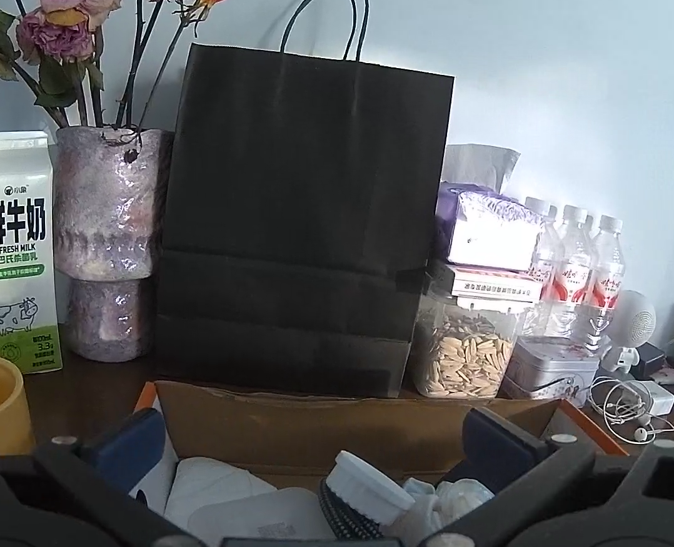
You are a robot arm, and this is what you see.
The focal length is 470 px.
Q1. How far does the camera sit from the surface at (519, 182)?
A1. 55.5 centimeters

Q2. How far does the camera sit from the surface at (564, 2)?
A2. 50.0 centimeters

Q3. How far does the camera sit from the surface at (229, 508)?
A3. 17.6 centimeters

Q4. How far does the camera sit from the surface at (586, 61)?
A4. 52.5 centimeters

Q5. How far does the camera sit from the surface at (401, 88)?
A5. 41.0 centimeters

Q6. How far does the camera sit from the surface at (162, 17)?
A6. 44.9 centimeters

